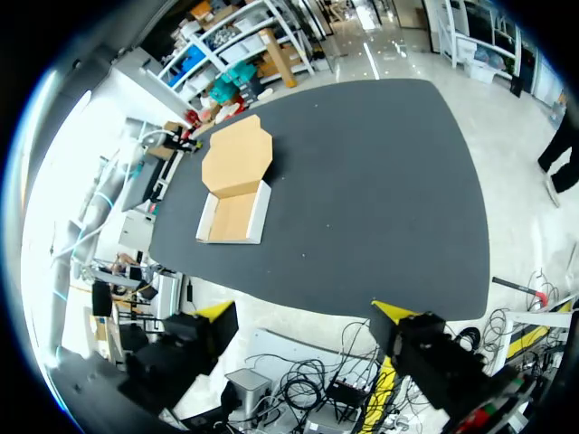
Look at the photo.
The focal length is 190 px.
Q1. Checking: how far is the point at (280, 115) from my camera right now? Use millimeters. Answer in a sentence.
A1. Measured from the camera, the point at (280, 115) is 560 millimeters away.

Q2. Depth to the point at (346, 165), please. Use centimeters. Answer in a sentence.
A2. The camera sees the point at (346, 165) at a depth of 38.8 centimeters.

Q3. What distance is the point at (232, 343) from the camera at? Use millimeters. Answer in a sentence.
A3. In camera coordinates, the point at (232, 343) has a depth of 1201 millimeters.

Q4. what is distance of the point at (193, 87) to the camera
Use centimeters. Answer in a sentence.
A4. In camera coordinates, the point at (193, 87) has a depth of 205.3 centimeters.

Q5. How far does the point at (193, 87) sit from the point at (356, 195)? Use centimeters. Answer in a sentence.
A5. From the point at (356, 195) to the point at (193, 87) it is 349.4 centimeters.

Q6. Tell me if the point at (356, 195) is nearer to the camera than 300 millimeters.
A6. no

